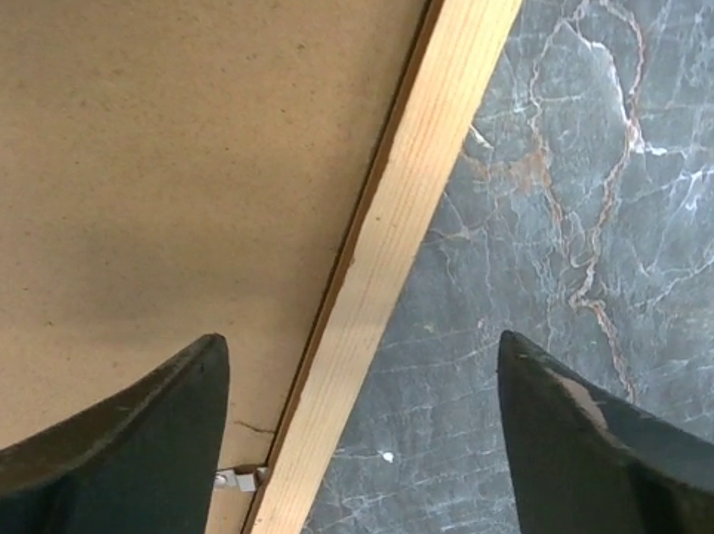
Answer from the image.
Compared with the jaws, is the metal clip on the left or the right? left
